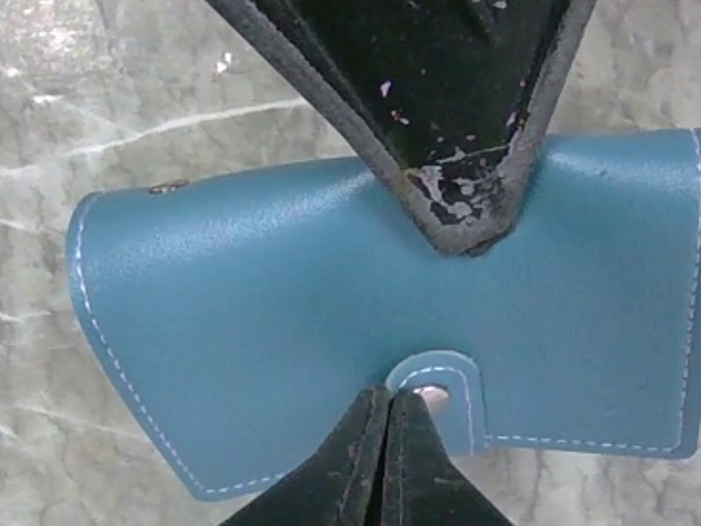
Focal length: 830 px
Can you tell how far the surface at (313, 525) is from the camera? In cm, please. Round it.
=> 8 centimeters
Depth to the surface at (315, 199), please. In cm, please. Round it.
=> 13 centimeters
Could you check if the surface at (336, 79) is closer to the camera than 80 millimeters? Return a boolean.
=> false
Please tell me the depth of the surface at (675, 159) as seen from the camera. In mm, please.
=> 119 millimeters
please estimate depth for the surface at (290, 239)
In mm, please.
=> 137 millimeters
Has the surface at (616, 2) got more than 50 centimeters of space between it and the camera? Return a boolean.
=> false
